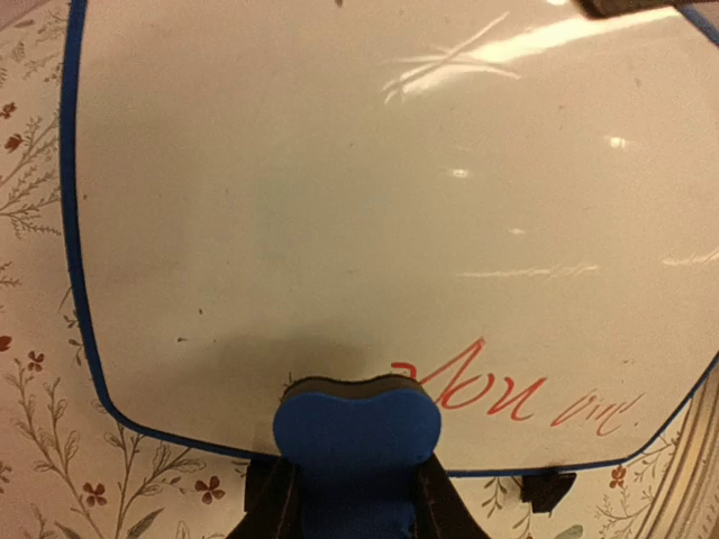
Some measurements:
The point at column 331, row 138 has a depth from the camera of 9.0 cm.
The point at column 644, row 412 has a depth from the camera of 15.3 cm.
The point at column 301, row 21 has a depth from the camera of 7.7 cm.
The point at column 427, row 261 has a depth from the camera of 10.7 cm.
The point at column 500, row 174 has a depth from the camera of 9.6 cm.
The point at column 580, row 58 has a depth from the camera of 8.0 cm.
